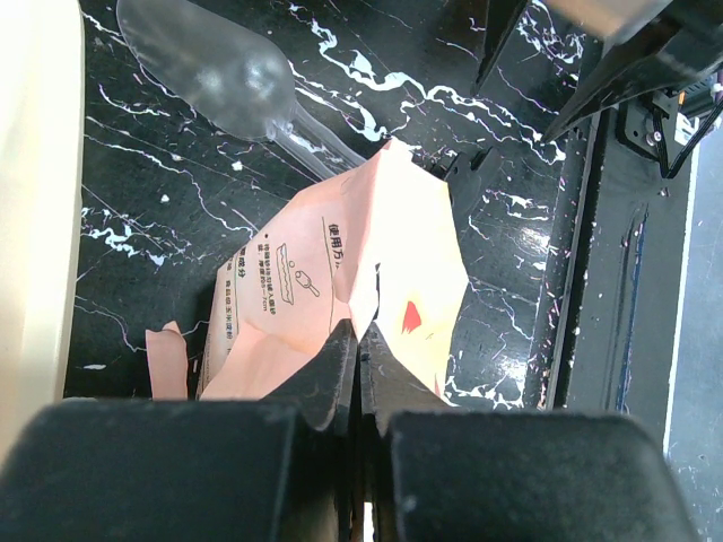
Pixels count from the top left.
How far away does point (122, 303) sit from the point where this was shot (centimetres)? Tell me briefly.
The range from the camera to point (122, 303) is 25 cm.
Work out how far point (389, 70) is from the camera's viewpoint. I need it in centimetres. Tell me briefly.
Point (389, 70) is at a depth of 33 cm.
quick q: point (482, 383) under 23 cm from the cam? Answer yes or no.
no
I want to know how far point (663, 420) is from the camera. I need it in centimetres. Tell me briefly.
From where the picture was taken, point (663, 420) is about 40 cm away.
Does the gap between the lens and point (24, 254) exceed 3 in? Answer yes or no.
yes
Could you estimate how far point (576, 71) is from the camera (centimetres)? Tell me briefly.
In this image, the depth of point (576, 71) is roughly 41 cm.
